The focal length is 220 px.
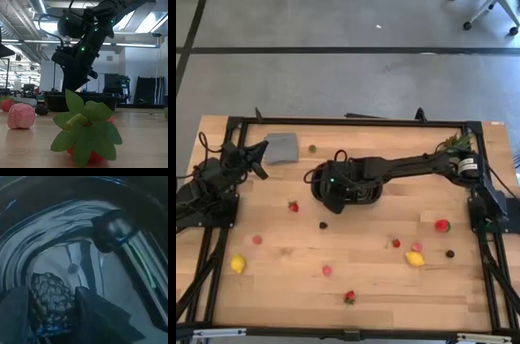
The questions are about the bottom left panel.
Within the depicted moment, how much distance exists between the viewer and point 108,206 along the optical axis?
15.9cm

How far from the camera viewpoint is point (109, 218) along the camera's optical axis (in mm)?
158

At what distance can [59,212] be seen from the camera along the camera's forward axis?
15.0 centimetres

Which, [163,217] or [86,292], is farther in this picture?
[163,217]

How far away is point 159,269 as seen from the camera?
0.165m

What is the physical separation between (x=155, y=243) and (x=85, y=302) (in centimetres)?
9.2

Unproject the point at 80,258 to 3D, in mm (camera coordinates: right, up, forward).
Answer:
(-3, 1, 160)

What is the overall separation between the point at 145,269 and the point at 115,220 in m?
0.039

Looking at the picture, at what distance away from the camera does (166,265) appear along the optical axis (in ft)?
0.541

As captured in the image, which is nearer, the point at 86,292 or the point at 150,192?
the point at 86,292

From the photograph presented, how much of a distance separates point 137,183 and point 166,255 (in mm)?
52

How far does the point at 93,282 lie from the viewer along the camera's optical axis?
6.35 inches

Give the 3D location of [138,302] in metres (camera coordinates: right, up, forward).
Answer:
(0.036, -0.029, 0.166)

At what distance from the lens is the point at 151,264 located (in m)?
0.166

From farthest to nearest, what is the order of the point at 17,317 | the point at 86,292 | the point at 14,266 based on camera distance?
the point at 14,266
the point at 86,292
the point at 17,317

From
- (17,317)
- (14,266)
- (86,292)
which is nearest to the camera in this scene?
(17,317)

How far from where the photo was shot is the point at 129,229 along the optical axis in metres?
0.160

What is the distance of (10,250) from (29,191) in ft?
0.136

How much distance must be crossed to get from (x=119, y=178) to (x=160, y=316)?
0.094m

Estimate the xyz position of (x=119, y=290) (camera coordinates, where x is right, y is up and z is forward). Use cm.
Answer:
(2.4, -2.2, 16.5)

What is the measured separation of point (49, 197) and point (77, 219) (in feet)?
0.087

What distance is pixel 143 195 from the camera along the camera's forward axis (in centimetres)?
15.4

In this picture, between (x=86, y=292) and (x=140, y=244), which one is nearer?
(x=86, y=292)
